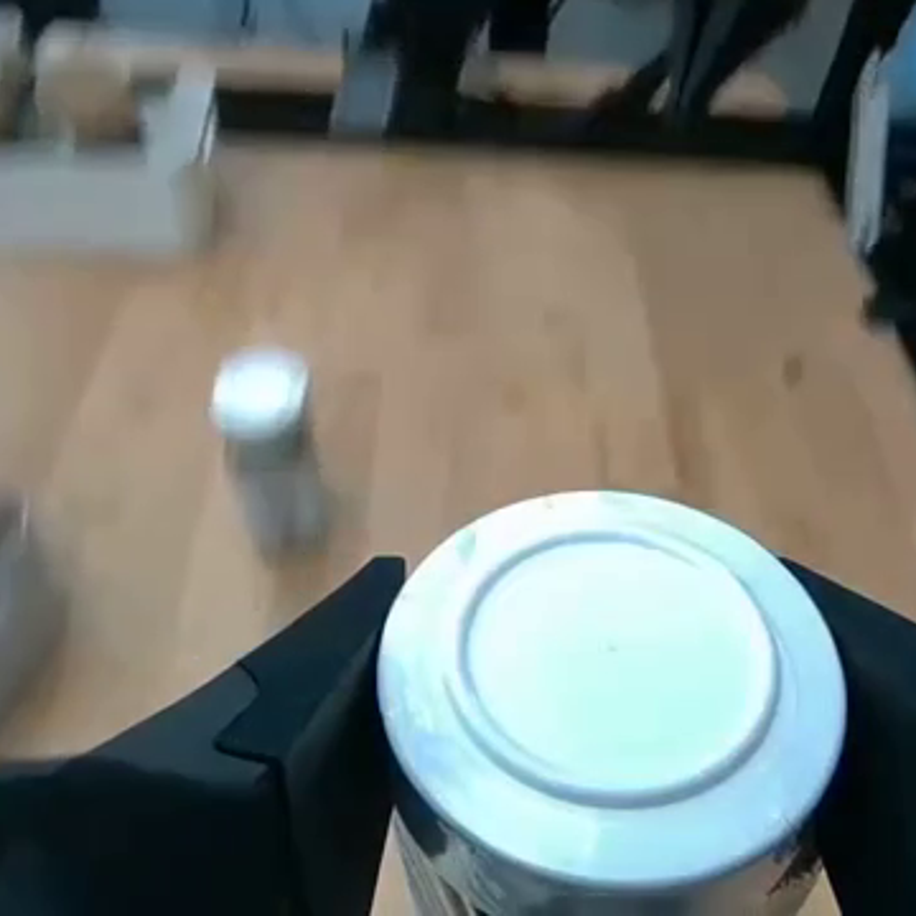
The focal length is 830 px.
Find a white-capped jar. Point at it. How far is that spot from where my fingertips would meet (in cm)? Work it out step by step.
Where the fingertips would meet: pixel (579, 610), depth ≈ 11.0 cm
White-capped jar: pixel (578, 685), depth ≈ 7.4 cm
Ahead = object depth - fingertip depth = 7.4 - 11.0 = -3.6 cm
Right of the fingertips ≈ -0.3 cm
Down from the fingertips ≈ 0.1 cm
Total distance = sqrt(ahead^2 + right^2 + down^2) = sqrt((-3.6)^2 + (-0.3)^2 + 0.1^2) = 3.6 cm
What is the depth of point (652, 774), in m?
0.068
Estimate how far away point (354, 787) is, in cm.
8.0
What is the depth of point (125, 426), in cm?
51.1
